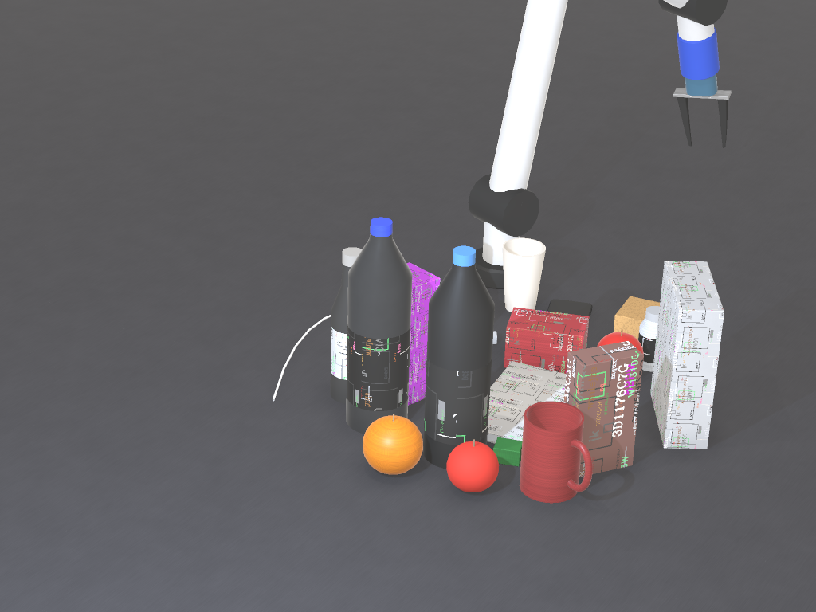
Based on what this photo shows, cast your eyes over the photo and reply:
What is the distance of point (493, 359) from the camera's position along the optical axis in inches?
104.97

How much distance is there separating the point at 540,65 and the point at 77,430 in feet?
3.03

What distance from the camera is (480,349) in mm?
2309

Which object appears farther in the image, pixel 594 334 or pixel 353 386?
pixel 594 334

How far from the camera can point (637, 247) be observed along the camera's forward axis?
9.980 ft

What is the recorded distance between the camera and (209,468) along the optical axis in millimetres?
2372

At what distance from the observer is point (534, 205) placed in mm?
2846

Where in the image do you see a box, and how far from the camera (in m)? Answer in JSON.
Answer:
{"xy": [606, 402], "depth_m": 2.338}

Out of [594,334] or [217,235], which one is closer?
[594,334]

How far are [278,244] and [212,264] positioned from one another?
13.6 centimetres

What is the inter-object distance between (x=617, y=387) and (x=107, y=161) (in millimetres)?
1358

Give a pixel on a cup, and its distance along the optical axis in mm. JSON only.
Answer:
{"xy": [522, 272], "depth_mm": 2761}

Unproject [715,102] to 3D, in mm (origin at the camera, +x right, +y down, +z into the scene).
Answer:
(652, -432, 3699)

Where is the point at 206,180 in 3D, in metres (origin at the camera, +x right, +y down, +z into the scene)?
(-0.375, -0.234, 3.250)

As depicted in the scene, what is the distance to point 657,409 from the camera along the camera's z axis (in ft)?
8.24

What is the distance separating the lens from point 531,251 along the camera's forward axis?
280.8cm

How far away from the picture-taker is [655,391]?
8.332ft

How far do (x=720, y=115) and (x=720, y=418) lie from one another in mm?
748

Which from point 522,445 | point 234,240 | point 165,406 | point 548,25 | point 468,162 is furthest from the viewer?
point 468,162
